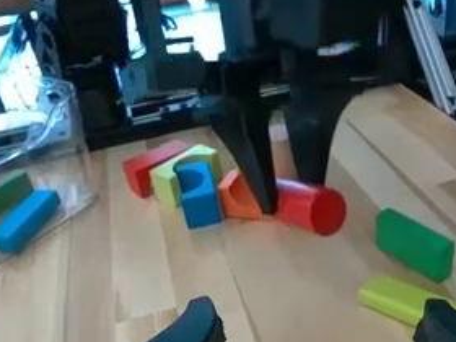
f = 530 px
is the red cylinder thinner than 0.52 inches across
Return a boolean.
false
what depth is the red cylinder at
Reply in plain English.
The estimated depth of the red cylinder from the camera is 12.5 inches.
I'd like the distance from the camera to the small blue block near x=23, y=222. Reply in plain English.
The small blue block near x=23, y=222 is at a depth of 17.7 inches.
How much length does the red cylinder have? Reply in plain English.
The longest measurement of the red cylinder is around 1.6 inches.
